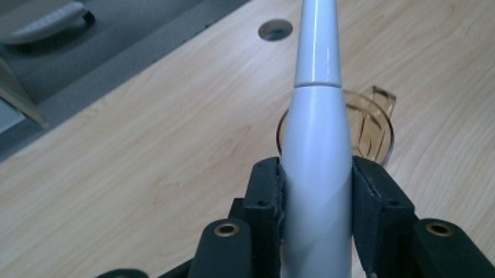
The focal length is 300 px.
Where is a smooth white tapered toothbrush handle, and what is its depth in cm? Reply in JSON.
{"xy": [315, 186], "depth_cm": 9.1}
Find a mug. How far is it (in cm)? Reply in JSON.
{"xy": [366, 124], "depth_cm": 22.4}
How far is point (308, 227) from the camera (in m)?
0.09
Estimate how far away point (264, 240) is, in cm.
7.7
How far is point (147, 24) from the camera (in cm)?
144.7
